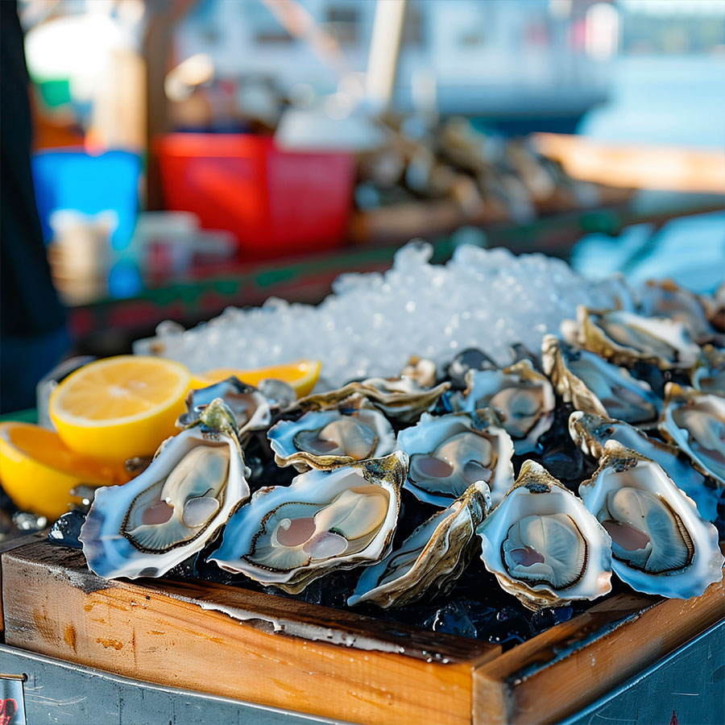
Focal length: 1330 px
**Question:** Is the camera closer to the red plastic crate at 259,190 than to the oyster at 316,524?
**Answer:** no

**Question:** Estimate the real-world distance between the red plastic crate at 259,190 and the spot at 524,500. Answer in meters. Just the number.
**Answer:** 1.907

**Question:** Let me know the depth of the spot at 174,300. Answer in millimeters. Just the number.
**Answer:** 2263

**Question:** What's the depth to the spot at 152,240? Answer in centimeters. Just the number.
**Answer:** 237.7

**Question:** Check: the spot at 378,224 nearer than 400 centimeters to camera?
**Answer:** yes

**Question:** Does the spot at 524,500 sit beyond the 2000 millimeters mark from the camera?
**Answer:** no

